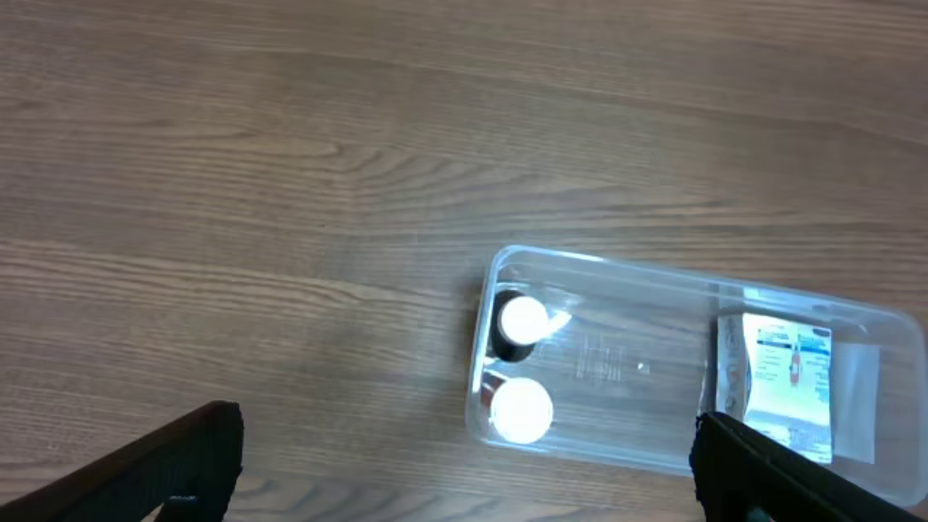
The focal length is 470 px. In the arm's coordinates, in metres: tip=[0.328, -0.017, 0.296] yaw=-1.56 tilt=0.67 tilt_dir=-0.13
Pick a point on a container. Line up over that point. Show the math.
Container: pixel (616, 364)
Where the gripper would land: (421, 376)
Gap right in the picture ≈ 0.168 m
Gap up in the picture ≈ 0.010 m
Picture right, in the arm's axes = (cos(yaw), sin(yaw)) = (cos(-1.56), sin(-1.56)) = (0.011, -1.000)
Picture up, in the arm's axes = (-sin(yaw), cos(yaw)) = (1.000, 0.011)
Move = gap right * picture right + gap up * picture up = 0.168 * (0.011, -1.000) + 0.010 * (1.000, 0.011) = (0.012, -0.168) m
Target = tip + move = (0.328, -0.017) + (0.012, -0.168) = (0.340, -0.185) m
Distance to move = sqrt(0.012^2 + (-0.168)^2) = 0.168 m
Lined up before moving (within 0.02 m)? 0.168 >= 0.02, so no
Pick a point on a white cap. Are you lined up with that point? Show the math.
White cap: pixel (519, 405)
Where the gripper would land: (421, 376)
Gap right in the picture ≈ 0.049 m
Gap up in the picture ≈ -0.011 m
Picture right, in the arm's axes = (cos(yaw), sin(yaw)) = (cos(-1.56), sin(-1.56)) = (0.011, -1.000)
Picture up, in the arm's axes = (-sin(yaw), cos(yaw)) = (1.000, 0.011)
Move = gap right * picture right + gap up * picture up = 0.049 * (0.011, -1.000) + (-0.011) * (1.000, 0.011) = (-0.010, -0.049) m
Target = tip + move = (0.328, -0.017) + (-0.010, -0.049) = (0.318, -0.066) m
Distance to move = sqrt((-0.010)^2 + (-0.049)^2) = 0.050 m
Lined up (within 0.02 m)? 0.050 >= 0.02, so no
